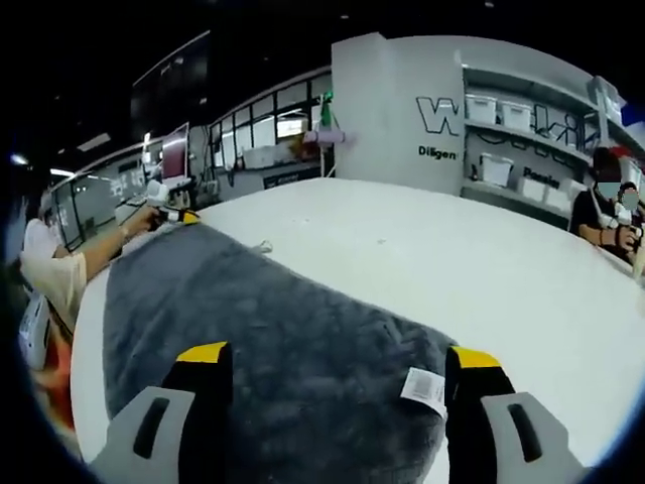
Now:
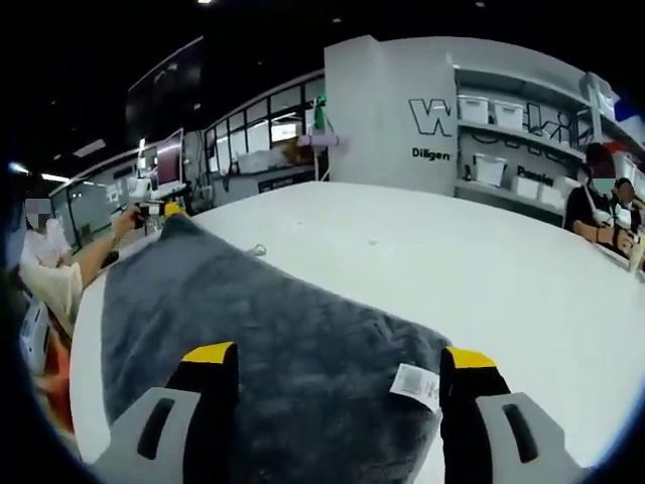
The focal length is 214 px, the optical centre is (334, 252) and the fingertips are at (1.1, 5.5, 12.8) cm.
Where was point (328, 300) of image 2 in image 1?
[337, 300]
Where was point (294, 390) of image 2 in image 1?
[303, 394]
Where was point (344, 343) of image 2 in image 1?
[353, 345]
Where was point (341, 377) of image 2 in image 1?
[350, 380]
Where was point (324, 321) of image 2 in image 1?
[332, 321]
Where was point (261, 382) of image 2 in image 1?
[269, 385]
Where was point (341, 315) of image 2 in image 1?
[349, 315]
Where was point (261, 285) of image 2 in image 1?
[268, 284]
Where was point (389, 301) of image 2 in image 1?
[397, 301]
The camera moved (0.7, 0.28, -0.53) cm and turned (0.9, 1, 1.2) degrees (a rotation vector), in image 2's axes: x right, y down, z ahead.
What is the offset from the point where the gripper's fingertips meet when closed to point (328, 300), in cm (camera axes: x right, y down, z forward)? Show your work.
Match in image 1: (337, 300)
Lens distortion: small
With the camera's turn undone = (337, 300) rotated by (-0.9, -1, -1.2) degrees = (334, 304)
Shift in x = 334 - 328 = 6 px, too small to triangulate
Depth by eye ≈ 25.1 cm
Right of the camera ≈ -0.7 cm
Down from the camera ≈ 5.8 cm
From the fingertips = (right, down, depth) - fingertips = (-0.7, 5.8, 25.1) - (1.1, 5.5, 12.8) = (-1.8, 0.3, 12.3) cm
Between the fingers? no
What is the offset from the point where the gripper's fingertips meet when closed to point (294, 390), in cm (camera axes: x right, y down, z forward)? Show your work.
Match in image 1: (303, 394)
Lens distortion: significant, but it mostly cancels in the depth
With the camera's turn undone = (303, 394) rotated by (-0.9, -1, -1.2) degrees = (302, 400)
Shift in y = 400 - 390 = 10 px
Pixels from centre = 400 - 252 = 148 px
Depth = (focal length × move down - pixels from centre × move ahead) / shift = (214 × 0.28 - 148 × (-0.53)) / 10 = (59.92 - (-78.44)) / 10 = 138.36 / 10 = 13.8 cm
Right of the camera ≈ -3.1 cm
Down from the camera ≈ 10.7 cm
From the fingertips = (right, down, depth) - fingertips = (-3.1, 10.7, 13.8) - (1.1, 5.5, 12.8) = (-4.2, 5.2, 1.0) cm
Between the fingers? no
